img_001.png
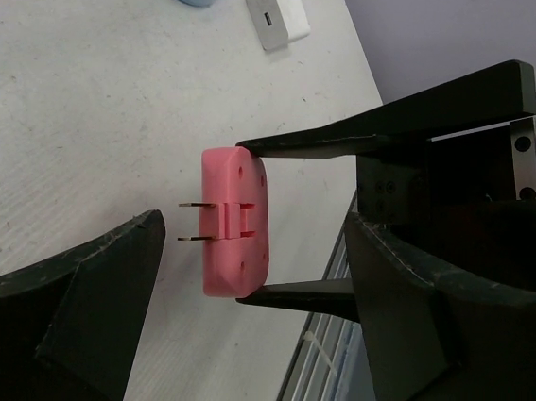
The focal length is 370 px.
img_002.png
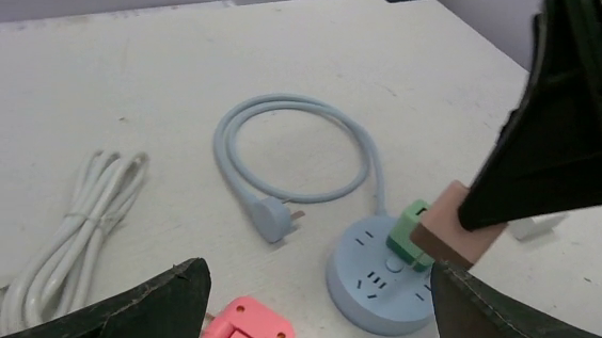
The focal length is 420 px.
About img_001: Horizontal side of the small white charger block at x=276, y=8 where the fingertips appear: left
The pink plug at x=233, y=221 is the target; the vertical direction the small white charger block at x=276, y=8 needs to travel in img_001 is down.
